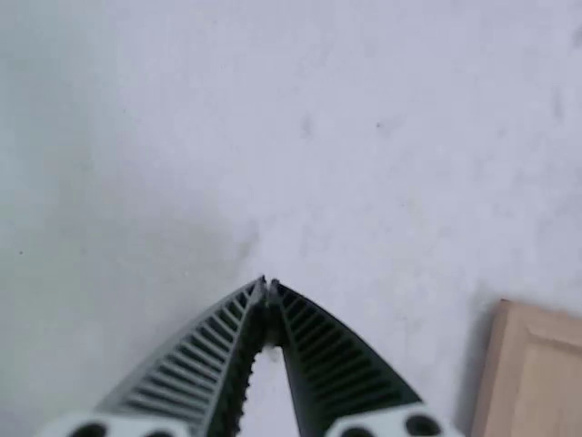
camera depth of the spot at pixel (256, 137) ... 15.0 cm.
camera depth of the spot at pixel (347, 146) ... 15.0 cm.
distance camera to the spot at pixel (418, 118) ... 15.0 cm.
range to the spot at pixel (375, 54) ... 15.0 cm.
